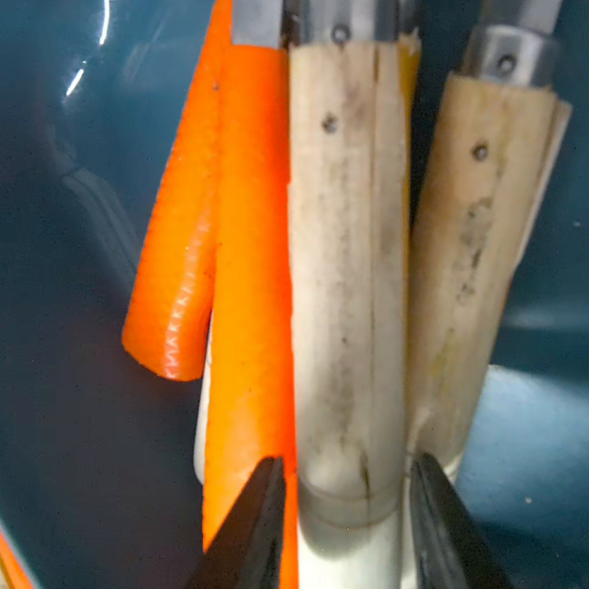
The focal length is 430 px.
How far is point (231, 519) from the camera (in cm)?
7.4
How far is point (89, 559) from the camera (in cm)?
11.7
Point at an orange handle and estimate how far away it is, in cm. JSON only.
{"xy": [176, 271], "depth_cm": 12.9}
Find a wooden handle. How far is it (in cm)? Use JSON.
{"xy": [348, 102], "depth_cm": 6.6}
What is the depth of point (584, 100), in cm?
8.4
